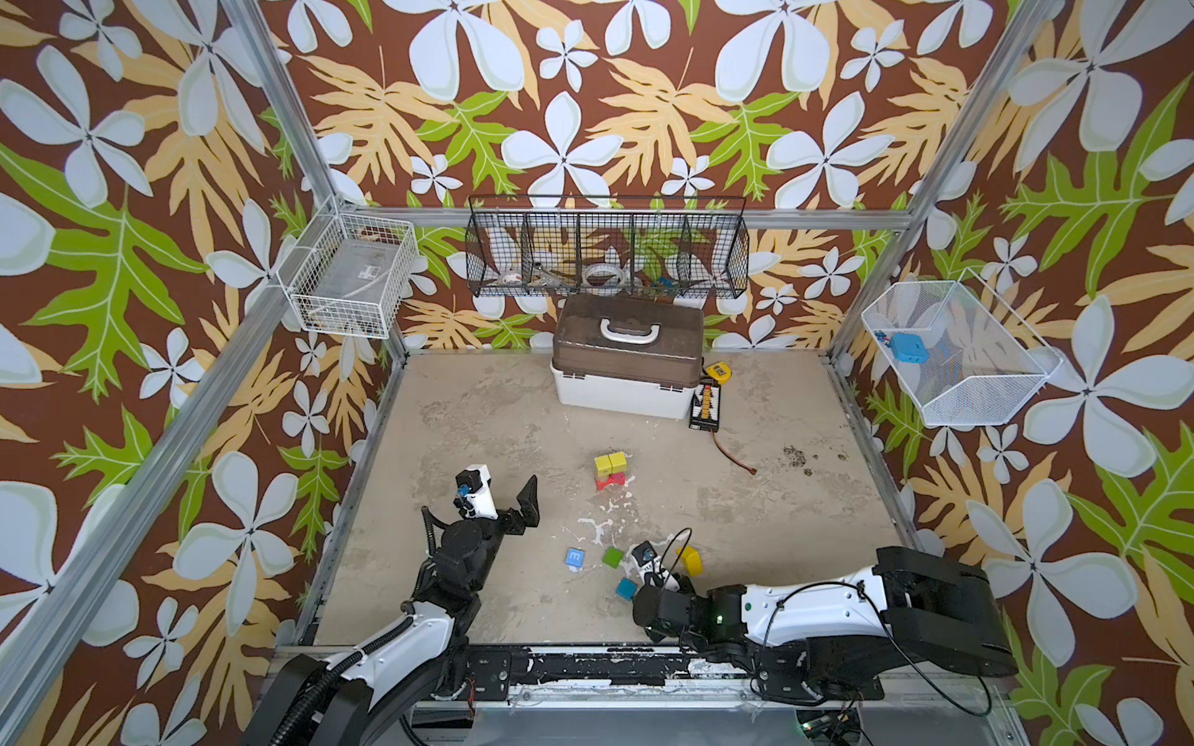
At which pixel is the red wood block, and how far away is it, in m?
(613, 478), 0.955 m
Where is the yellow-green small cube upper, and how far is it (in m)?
(618, 461), 0.919 m
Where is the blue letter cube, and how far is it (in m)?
(574, 556), 0.870 m
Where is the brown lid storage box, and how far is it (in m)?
(637, 356), 0.935 m
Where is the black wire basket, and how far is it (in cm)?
(527, 245), 98.3 cm
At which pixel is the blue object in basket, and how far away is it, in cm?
(908, 347), 86.9 cm
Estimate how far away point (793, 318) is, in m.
1.19
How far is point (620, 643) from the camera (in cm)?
80.4
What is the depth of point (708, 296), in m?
1.12
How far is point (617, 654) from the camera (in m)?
0.79
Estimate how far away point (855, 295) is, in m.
1.13
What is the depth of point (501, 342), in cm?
125.5
